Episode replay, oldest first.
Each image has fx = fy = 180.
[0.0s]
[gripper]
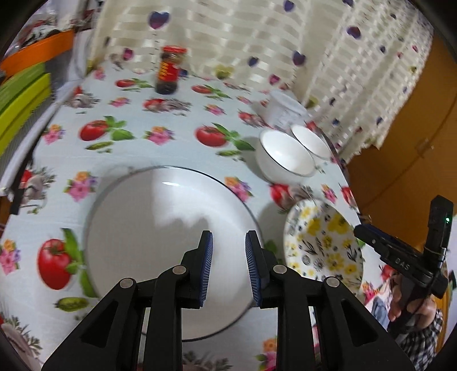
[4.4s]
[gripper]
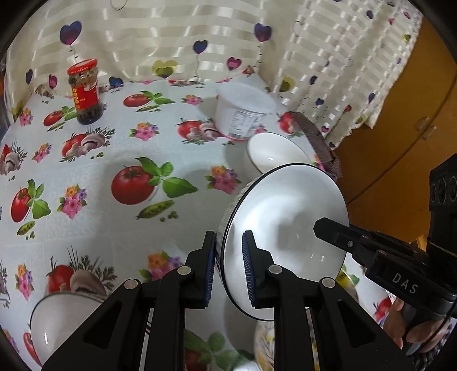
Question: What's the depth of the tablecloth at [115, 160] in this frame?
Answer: 242 mm

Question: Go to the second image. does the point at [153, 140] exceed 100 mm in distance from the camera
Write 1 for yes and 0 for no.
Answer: 1

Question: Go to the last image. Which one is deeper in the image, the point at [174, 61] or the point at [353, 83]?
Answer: The point at [353, 83]

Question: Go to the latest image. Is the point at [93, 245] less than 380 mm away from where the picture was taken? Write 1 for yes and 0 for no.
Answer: 1

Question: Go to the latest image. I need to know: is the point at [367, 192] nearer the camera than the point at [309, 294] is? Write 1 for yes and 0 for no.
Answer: 0

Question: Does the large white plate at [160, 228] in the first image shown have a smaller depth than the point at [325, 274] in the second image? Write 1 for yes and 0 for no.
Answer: 0

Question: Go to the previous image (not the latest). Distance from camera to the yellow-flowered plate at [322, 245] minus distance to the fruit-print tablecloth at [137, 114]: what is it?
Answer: -54 mm

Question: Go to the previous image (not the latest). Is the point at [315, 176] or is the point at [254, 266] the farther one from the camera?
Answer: The point at [315, 176]

